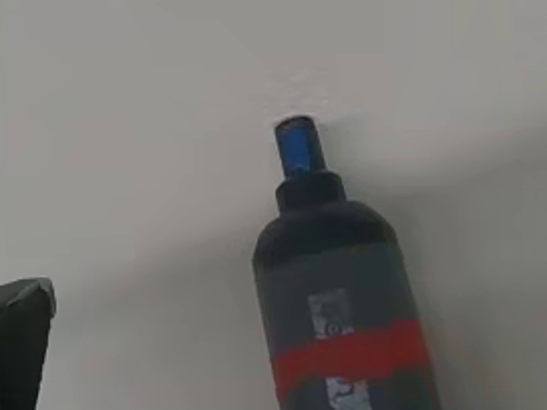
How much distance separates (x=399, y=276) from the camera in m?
0.16

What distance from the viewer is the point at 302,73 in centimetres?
19.9

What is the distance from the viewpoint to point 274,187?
0.19 metres

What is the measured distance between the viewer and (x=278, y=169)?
0.630ft

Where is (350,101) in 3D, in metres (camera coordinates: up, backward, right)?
(0.025, -0.194, 0.019)

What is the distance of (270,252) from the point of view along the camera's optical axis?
165 mm

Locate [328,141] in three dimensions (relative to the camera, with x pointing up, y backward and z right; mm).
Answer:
(15, -192, 13)

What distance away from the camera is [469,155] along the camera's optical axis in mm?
184

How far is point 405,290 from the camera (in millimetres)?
162

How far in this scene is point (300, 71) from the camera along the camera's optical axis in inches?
7.85

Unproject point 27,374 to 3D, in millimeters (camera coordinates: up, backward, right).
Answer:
(-20, -89, -28)

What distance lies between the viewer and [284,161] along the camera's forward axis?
18.0 centimetres
